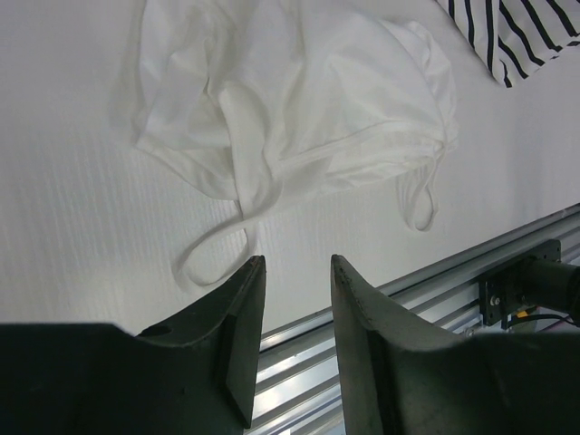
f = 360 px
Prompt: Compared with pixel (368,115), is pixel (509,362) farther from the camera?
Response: no

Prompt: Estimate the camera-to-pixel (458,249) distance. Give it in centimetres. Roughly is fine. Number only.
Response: 41

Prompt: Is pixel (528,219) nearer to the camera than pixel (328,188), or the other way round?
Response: pixel (328,188)

